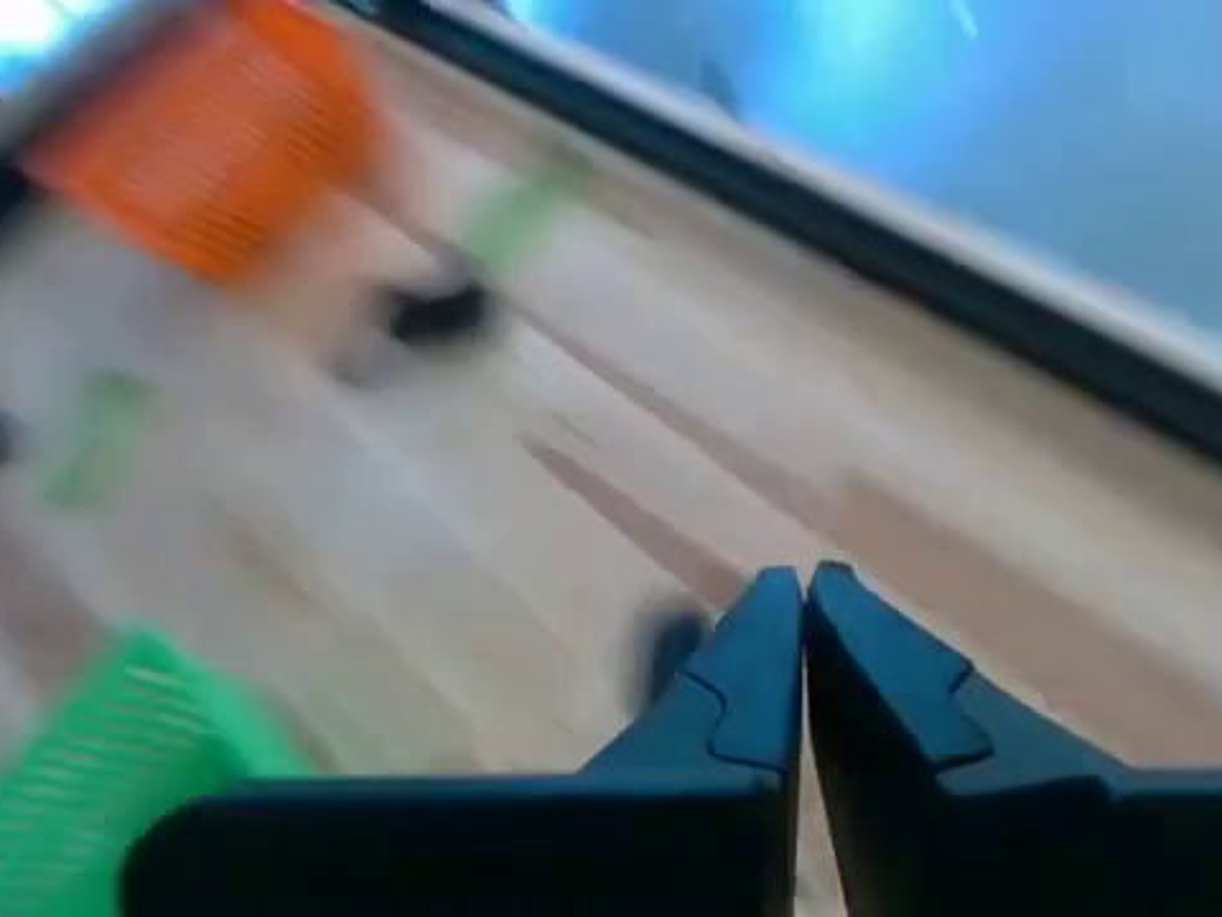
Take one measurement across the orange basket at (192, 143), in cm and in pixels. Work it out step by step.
Physical size ≈ 12.0 cm
Opposite edges: (145, 57), (292, 222)
Size in the image = √((292 - 145)² + (222 - 57)²) = 221 px
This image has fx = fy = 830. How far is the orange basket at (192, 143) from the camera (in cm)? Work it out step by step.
Depth = focal length · physical size / size in the image = 830 · 12.0 / 221 = 45.1 cm
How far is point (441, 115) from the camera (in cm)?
45.0
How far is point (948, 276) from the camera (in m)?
0.315
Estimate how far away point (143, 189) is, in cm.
45.6
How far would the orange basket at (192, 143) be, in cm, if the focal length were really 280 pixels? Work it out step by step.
Depth = focal length · physical size / size in the image = 280 · 12.0 / 221 = 15.2 cm
